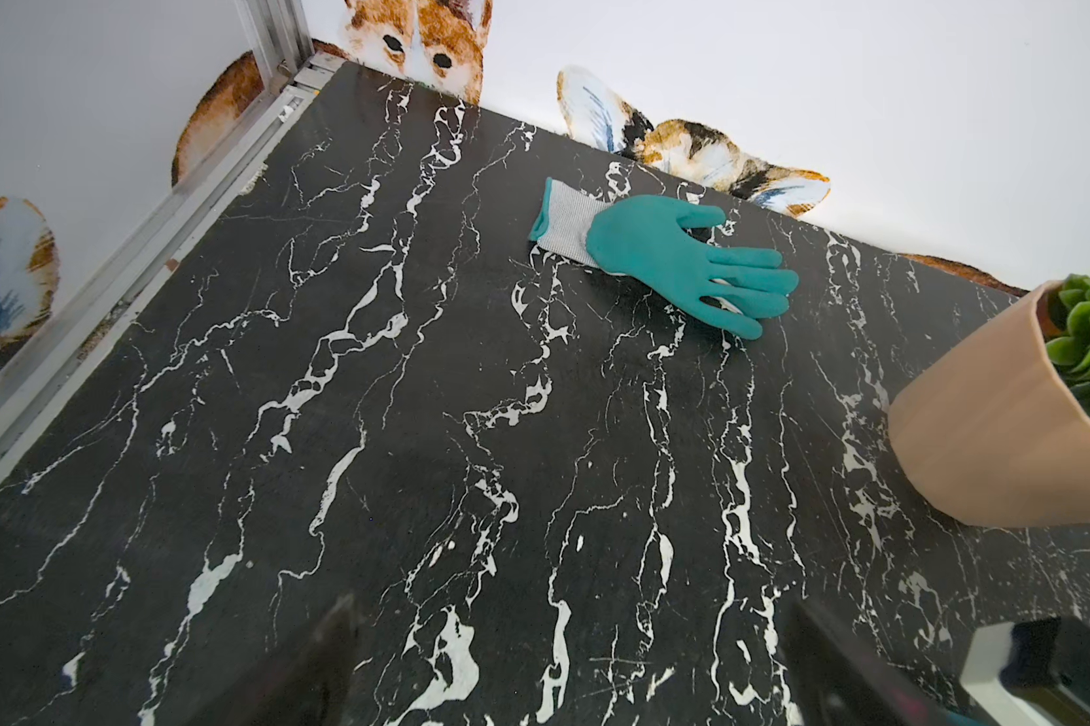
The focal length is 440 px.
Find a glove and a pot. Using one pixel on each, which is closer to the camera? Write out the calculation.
Glove: pixel (675, 263), depth ≈ 35.2 cm
Pot: pixel (994, 434), depth ≈ 26.3 cm
Compare the depths: 26.3 < 35.2
Answer: pot
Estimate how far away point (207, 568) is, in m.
0.217
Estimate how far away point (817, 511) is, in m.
0.305
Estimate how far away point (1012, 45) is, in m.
0.349
